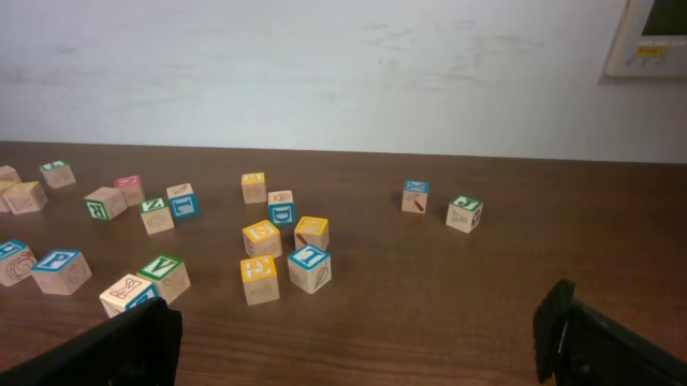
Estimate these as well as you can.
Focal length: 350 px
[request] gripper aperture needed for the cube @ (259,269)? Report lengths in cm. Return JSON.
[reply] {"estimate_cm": 2.9}
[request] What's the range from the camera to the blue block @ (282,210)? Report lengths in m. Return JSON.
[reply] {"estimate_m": 0.422}
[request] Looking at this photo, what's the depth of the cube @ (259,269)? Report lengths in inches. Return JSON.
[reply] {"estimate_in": 12.5}
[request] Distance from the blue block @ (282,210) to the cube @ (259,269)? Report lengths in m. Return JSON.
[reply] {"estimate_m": 0.116}
